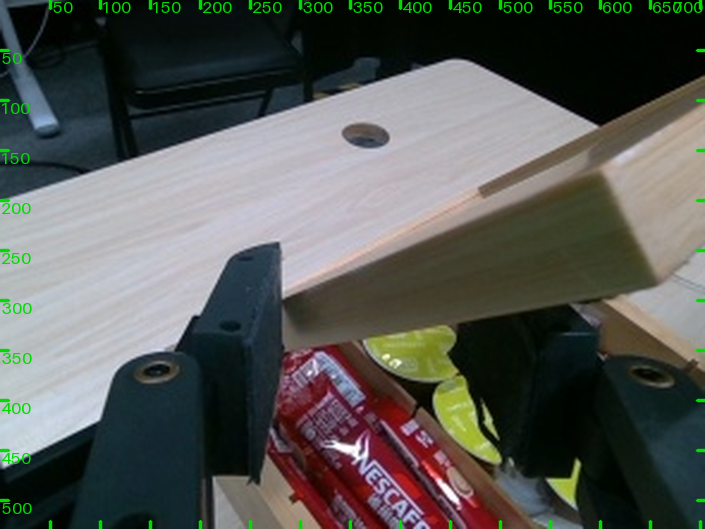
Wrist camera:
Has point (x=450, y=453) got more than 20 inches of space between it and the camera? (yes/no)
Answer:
no
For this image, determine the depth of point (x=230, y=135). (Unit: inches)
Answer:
20.5
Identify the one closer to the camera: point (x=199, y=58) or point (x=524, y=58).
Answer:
point (x=199, y=58)
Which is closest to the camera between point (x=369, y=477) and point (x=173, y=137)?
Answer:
point (x=369, y=477)
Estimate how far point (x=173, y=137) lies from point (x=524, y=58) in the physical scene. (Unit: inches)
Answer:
40.6
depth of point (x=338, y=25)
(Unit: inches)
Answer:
71.7
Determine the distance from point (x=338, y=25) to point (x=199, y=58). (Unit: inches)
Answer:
34.7
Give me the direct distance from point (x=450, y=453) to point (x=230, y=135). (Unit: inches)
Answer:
15.7
